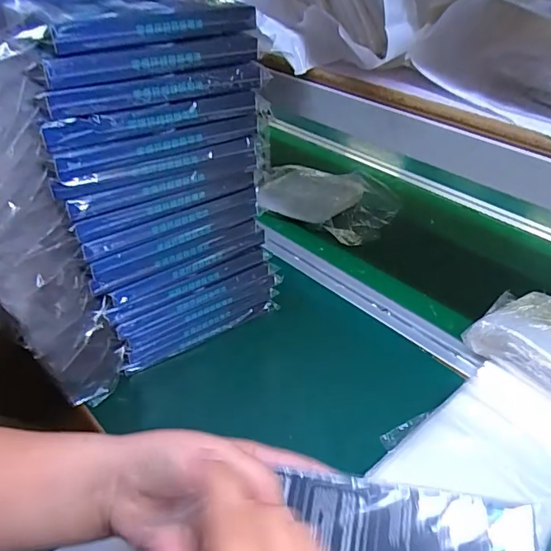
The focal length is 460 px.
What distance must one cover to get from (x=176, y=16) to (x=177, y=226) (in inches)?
6.13

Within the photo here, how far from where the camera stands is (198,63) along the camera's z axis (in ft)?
1.210

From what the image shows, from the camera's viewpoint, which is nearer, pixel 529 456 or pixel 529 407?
pixel 529 456

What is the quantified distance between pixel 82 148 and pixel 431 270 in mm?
476

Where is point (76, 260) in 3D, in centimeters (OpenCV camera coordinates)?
(-15.1, -1.0, 37.7)

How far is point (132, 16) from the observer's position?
1.117 ft

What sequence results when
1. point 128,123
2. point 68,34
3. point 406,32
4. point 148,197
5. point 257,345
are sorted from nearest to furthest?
point 68,34
point 128,123
point 148,197
point 406,32
point 257,345

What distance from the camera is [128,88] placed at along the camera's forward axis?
34.4 cm

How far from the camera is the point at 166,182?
39.2 cm

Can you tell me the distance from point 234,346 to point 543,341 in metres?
0.318

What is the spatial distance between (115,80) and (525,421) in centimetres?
43.2

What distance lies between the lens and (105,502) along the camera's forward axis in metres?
0.250

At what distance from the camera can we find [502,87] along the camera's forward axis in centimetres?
47.6

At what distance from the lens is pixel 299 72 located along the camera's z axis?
1.711 feet

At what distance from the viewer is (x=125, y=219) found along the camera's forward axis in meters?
0.382

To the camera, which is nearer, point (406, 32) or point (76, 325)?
point (76, 325)

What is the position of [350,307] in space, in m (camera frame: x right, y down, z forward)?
(0.093, 0.040, 0.549)

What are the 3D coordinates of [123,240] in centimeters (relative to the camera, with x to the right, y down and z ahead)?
(-11.9, -2.6, 38.8)

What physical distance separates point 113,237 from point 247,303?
171 millimetres

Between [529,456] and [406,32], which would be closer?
[529,456]

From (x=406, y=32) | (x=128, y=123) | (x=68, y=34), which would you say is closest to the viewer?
(x=68, y=34)

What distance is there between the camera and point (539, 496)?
1.087ft

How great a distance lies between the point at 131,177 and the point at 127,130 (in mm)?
34
